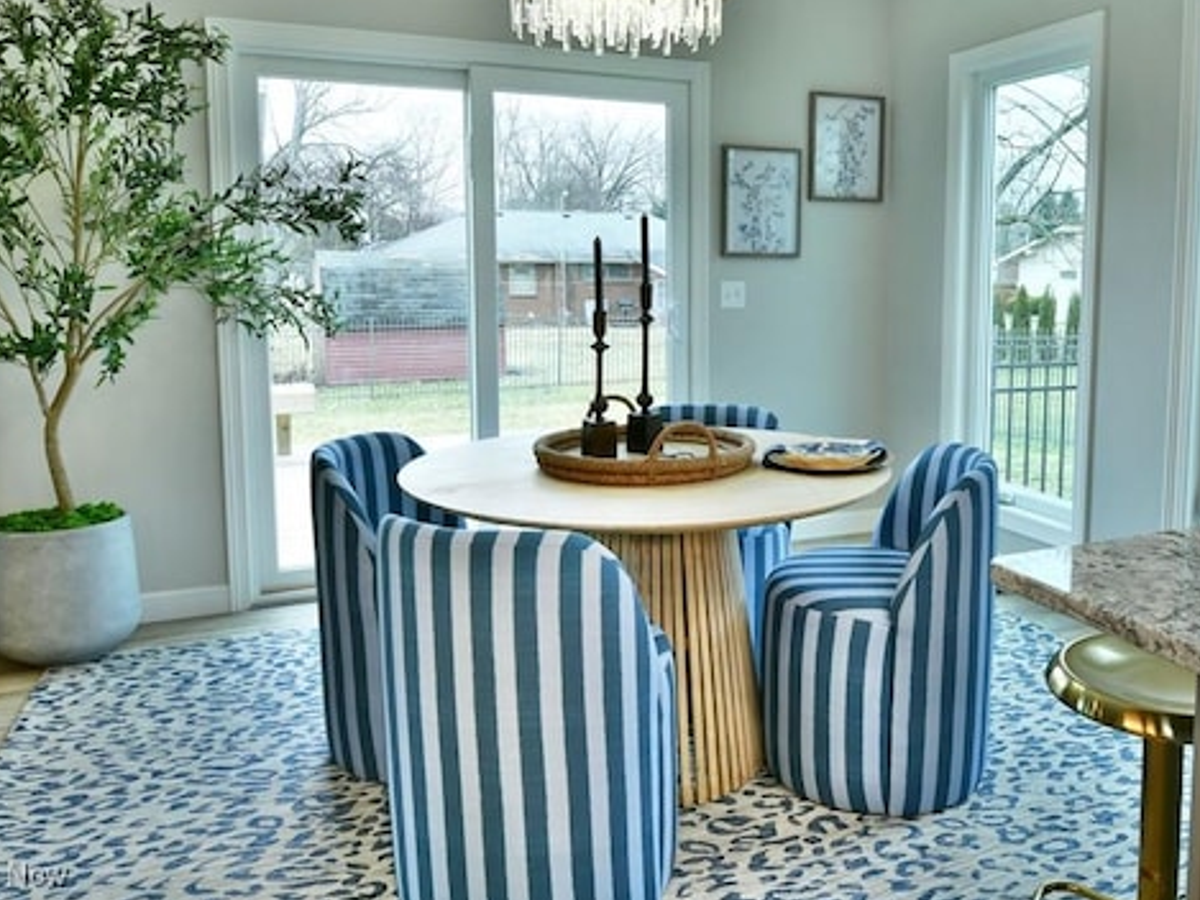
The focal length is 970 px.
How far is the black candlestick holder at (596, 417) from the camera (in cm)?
235.4
